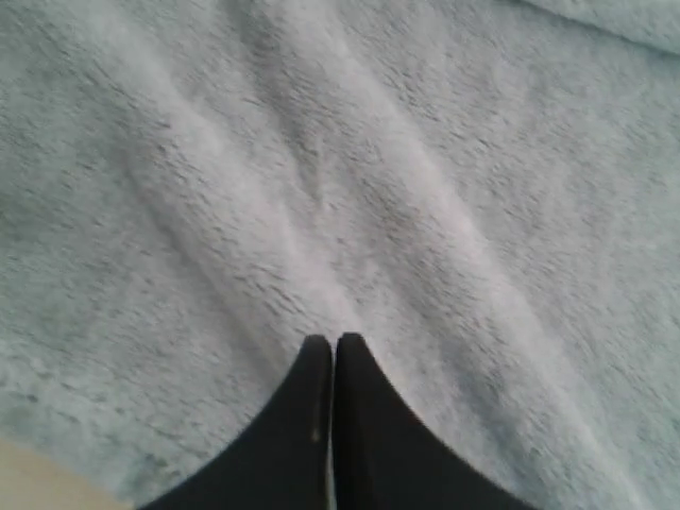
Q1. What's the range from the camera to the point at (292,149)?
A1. 163 millimeters

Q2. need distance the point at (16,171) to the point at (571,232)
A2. 169 millimeters

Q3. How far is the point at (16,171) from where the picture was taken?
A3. 154 millimeters

